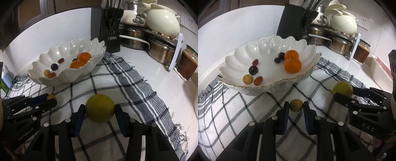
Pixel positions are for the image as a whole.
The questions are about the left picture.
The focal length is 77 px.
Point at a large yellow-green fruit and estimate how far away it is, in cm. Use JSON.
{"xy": [100, 109], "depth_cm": 10.0}
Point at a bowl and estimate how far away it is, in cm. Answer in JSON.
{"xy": [69, 48], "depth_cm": 31.1}
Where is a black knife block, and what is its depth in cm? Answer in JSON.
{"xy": [107, 28], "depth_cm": 23.5}
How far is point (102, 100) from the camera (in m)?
0.105
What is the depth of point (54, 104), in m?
0.130
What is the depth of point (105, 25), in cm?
21.7
